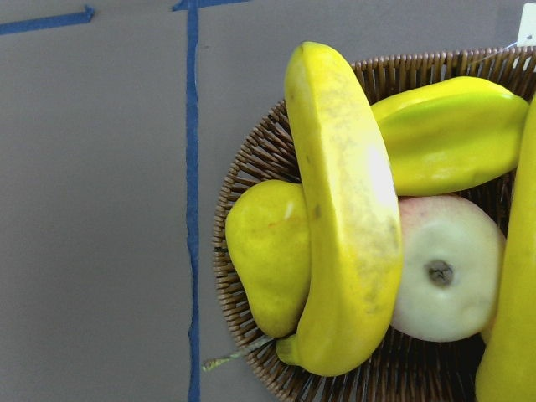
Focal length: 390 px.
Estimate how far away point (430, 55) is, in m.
0.228
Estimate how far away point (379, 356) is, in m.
0.256
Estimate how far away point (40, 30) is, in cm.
33.3
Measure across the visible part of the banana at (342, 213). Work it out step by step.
True span ≈ 16.2 cm
Opposite edges: (337, 374), (347, 62)
Span in pixels = √((347 − 337)² + (374 − 62)²) = 312 px
